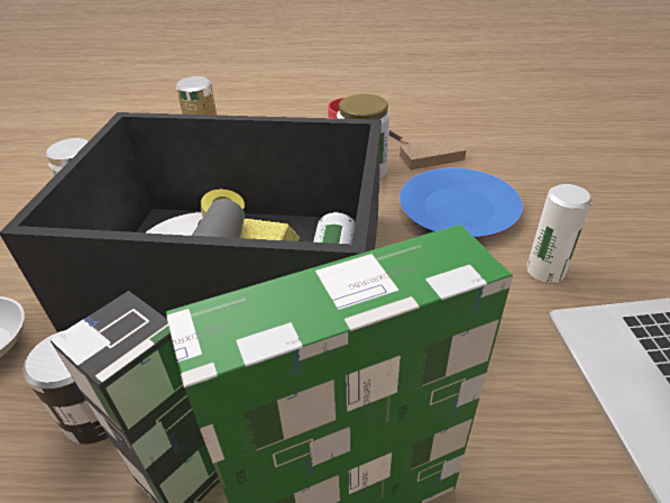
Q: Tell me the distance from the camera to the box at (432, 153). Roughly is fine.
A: About 0.97 m.
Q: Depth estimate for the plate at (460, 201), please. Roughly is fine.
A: It's 0.88 m away.
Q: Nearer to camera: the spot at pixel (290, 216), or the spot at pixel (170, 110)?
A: The nearer one is the spot at pixel (290, 216).
